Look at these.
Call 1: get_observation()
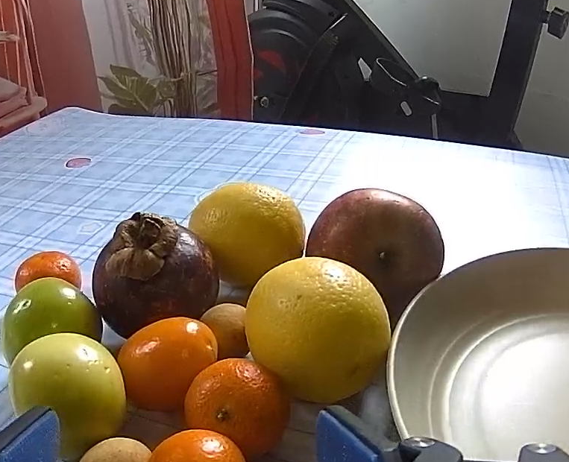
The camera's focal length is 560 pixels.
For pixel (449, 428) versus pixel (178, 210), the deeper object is pixel (178, 210).
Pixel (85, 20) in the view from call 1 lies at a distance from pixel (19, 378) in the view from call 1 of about 99 cm.
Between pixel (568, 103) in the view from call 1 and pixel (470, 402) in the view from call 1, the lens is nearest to pixel (470, 402) in the view from call 1.
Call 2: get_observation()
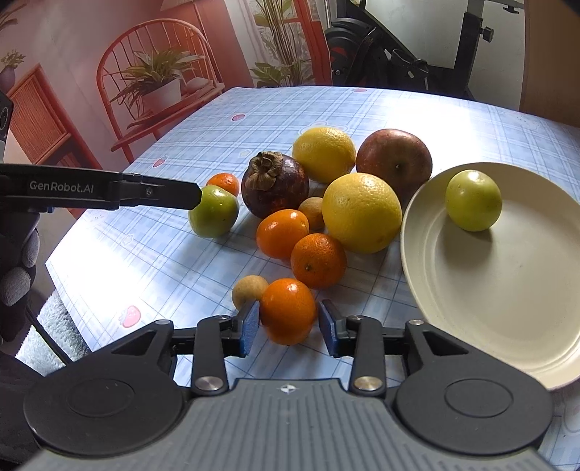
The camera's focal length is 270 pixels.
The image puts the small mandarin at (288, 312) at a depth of 13 cm.
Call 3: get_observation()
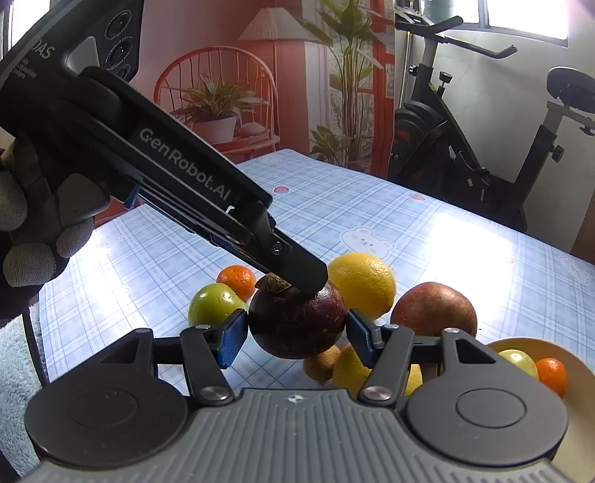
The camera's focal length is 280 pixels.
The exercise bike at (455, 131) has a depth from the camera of 90 cm.
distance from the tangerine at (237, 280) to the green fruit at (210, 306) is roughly 5 cm
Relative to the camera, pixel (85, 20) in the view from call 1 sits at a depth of 101 cm.
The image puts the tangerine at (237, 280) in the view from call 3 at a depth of 24 cm.
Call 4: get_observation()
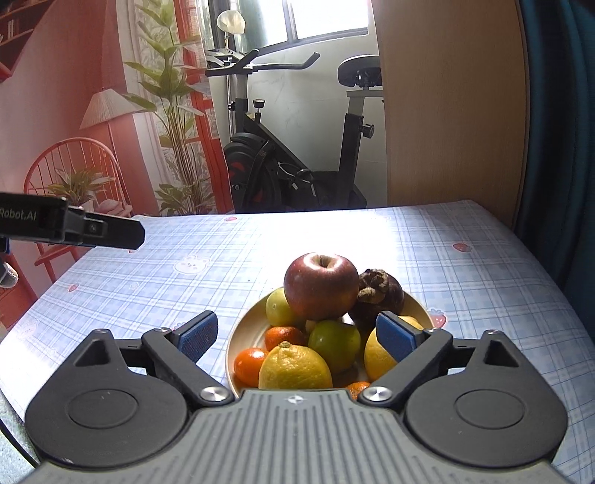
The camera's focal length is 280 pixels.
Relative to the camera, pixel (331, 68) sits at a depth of 115 cm.
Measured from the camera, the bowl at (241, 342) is 28 cm away.
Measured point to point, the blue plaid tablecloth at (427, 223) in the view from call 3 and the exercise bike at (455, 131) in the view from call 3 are 82 cm apart.
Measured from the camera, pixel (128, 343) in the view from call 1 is 22 cm away.
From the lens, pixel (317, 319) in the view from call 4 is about 25 cm away.
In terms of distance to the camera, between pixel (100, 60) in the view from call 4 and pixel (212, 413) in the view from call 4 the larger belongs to pixel (100, 60) in the view from call 4.
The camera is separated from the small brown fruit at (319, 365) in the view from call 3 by 18 cm.
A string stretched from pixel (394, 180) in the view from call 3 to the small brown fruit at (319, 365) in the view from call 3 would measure 127 cm.
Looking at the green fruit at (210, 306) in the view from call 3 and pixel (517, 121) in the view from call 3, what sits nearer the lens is the green fruit at (210, 306) in the view from call 3.
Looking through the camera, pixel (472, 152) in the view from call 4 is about 47 cm away.
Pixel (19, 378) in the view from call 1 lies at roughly 19 cm from the camera.
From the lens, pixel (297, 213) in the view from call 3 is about 39 cm away.
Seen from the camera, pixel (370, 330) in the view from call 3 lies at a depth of 10 cm.
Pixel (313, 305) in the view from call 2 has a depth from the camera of 14 cm.
